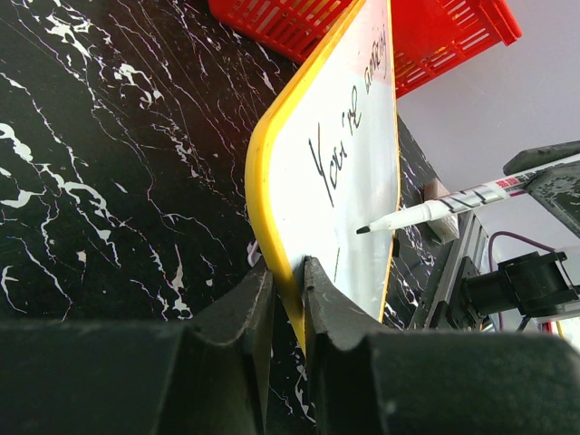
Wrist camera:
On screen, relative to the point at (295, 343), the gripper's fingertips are higher.
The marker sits 10.3 cm from the gripper's fingertips.
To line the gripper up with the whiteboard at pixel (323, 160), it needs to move 1.6 cm to the right.
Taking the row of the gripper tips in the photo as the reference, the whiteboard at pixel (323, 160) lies above it.
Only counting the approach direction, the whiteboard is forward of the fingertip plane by 4.7 cm.
